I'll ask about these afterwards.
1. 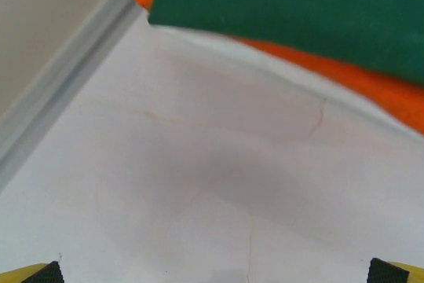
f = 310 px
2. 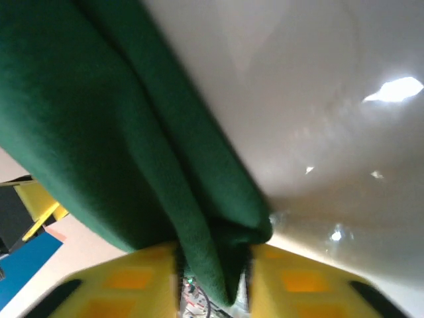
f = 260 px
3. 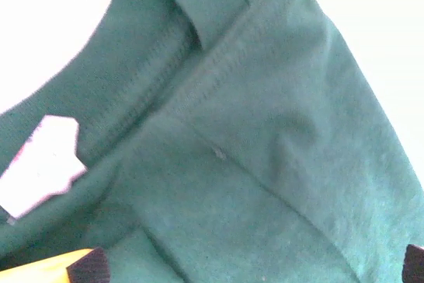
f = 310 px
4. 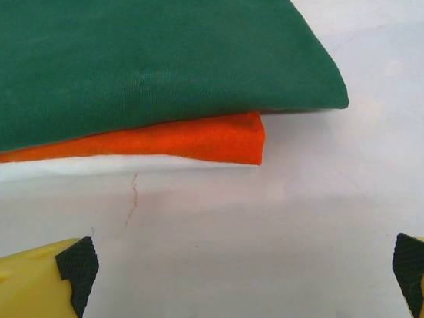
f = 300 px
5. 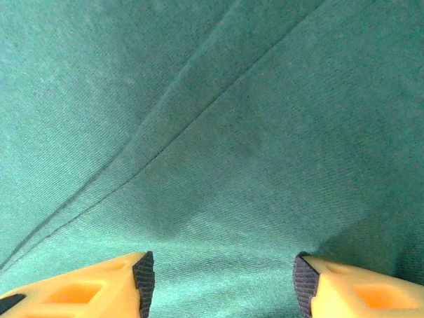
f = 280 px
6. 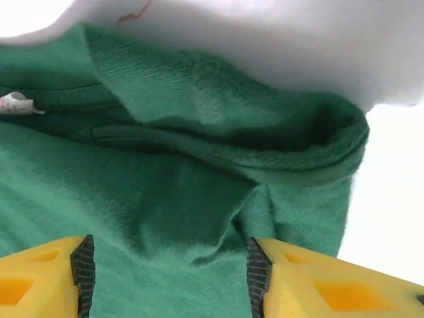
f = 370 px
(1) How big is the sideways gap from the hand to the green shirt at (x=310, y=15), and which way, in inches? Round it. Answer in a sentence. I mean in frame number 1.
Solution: That's 2 in to the right.
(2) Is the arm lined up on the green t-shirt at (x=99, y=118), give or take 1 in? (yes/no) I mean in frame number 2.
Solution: no
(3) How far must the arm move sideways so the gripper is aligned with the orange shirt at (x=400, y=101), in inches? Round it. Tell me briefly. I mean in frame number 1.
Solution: 5 in to the right, more or less.
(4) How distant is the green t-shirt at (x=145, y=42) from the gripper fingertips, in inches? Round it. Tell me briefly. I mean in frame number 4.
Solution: Around 5 in to the green t-shirt at (x=145, y=42).
